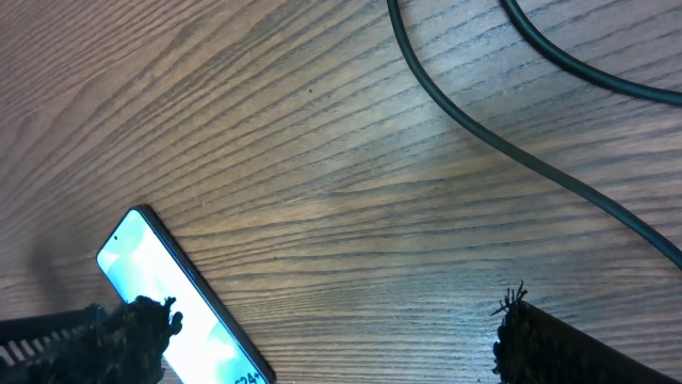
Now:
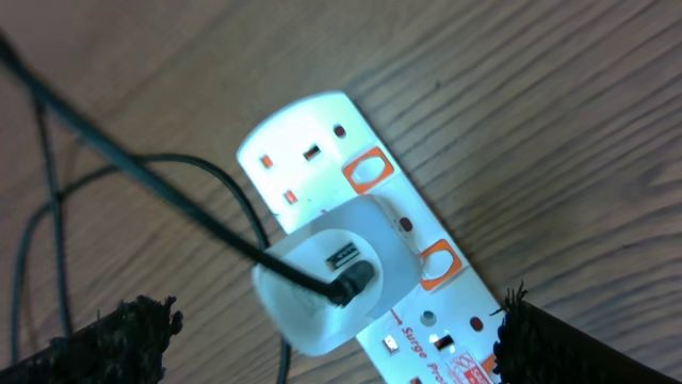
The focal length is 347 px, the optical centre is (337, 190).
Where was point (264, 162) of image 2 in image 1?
out of view
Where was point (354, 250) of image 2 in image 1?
out of view
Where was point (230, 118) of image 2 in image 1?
out of view
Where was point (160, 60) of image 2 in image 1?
out of view
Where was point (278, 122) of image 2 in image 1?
out of view
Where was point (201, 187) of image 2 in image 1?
out of view
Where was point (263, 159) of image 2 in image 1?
out of view
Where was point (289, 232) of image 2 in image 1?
out of view
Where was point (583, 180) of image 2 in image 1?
out of view
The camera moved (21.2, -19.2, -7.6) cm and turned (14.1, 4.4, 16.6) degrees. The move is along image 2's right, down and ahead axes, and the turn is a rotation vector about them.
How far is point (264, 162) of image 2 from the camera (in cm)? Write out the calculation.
Same point in image 1: out of view, so can't triangulate
Depth ≈ 17.7 cm
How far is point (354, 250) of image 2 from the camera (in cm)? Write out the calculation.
Same point in image 1: out of view, so can't triangulate
Depth ≈ 13.2 cm
